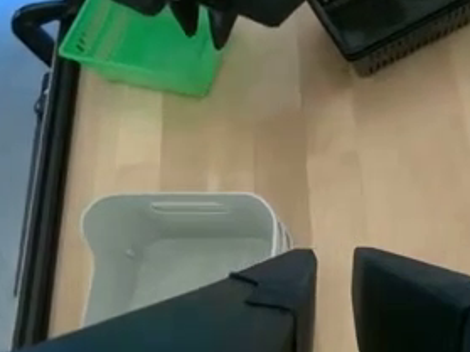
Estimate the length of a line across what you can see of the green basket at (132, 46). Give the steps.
Physical size ≈ 15.9 cm
Edges: (71, 26), (219, 59)
Size in pixels = √((219 - 71)² + (59 - 26)²) = 152 px
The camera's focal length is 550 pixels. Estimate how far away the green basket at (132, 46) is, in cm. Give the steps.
Depth = focal length × physical size / size in pixels = 550 × 15.9 / 152 = 57.5 cm
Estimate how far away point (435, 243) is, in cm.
44.8
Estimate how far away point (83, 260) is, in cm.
51.3
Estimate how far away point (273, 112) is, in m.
0.54
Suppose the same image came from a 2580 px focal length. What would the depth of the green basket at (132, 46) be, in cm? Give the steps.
Depth = focal length × physical size / size in pixels = 2580 × 15.9 / 152 = 269.9 cm
